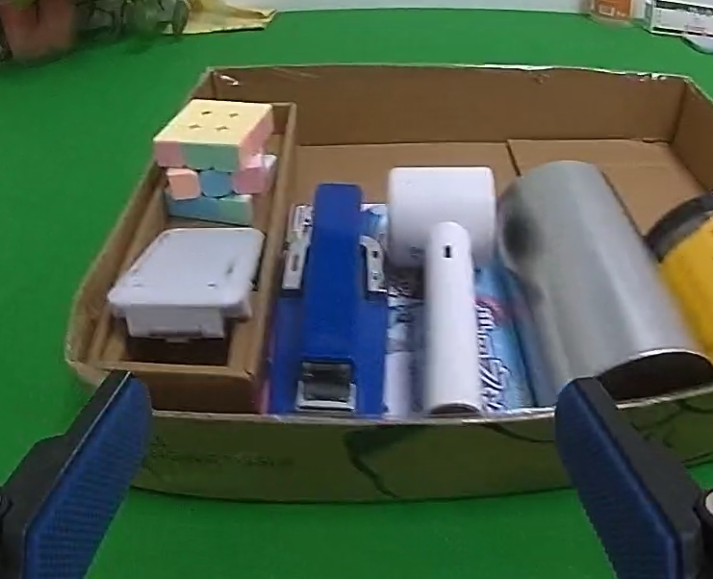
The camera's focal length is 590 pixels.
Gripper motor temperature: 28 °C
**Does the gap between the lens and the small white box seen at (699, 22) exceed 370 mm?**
Yes

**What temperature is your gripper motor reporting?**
28 °C

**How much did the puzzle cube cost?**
Can't tell from the photo.

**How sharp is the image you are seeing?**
The image is somewhat soft and blurry.

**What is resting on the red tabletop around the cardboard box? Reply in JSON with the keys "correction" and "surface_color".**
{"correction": "The surface around the cardboard box is not red; it is green.", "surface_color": "green"}

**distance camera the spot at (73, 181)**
Around 490 mm

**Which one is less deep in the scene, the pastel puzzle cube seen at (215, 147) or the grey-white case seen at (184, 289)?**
The grey-white case

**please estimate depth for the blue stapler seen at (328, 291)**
Around 284 mm

